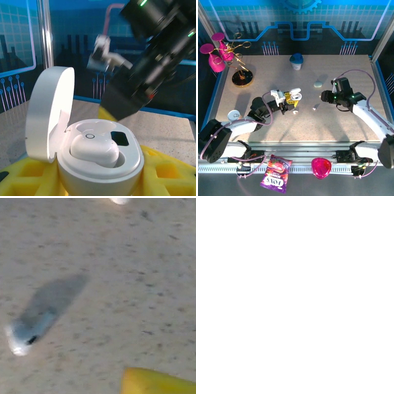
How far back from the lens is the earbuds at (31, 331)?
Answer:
23.5 cm
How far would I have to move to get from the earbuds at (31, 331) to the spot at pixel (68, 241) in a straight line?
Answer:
6.0 cm
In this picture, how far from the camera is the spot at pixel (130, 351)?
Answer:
23.6 cm
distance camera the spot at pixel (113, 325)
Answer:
23.7 cm
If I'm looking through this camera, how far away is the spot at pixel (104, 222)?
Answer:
23.8 cm
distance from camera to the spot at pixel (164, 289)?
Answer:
23.2 cm
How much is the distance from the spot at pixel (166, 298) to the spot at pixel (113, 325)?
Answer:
3.4 cm
